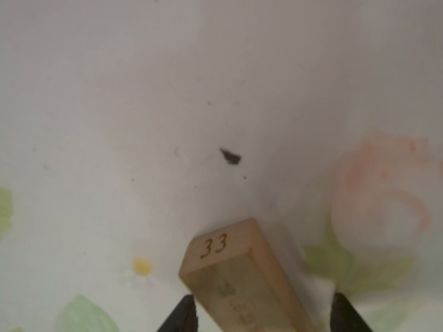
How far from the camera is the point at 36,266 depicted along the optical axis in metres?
0.108

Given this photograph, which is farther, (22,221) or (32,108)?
(22,221)

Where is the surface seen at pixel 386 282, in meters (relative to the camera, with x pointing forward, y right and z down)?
(0.078, 0.058, 0.038)

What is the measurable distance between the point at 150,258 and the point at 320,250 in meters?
0.060

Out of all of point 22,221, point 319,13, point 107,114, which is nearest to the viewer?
point 319,13

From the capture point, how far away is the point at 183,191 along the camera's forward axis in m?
0.080

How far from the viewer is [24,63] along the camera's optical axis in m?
0.072

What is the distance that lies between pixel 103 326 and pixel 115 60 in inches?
4.20

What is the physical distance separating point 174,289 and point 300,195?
0.198ft

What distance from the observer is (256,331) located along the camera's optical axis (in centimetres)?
7.8

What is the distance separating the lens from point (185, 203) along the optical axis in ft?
0.269

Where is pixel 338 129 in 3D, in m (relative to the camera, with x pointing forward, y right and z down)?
(0.062, 0.031, -0.009)

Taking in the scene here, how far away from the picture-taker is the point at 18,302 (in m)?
0.121

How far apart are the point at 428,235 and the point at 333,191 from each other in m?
0.035

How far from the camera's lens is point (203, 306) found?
3.07 inches

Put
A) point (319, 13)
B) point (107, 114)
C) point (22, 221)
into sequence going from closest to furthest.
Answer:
point (319, 13), point (107, 114), point (22, 221)

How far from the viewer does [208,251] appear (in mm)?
76

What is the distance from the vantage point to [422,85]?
2.08 inches

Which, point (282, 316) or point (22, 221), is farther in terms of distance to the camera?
point (22, 221)

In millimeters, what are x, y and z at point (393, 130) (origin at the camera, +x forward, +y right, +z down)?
(58, 46, -9)

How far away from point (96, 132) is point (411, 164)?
0.293 ft

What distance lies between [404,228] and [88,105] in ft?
0.323
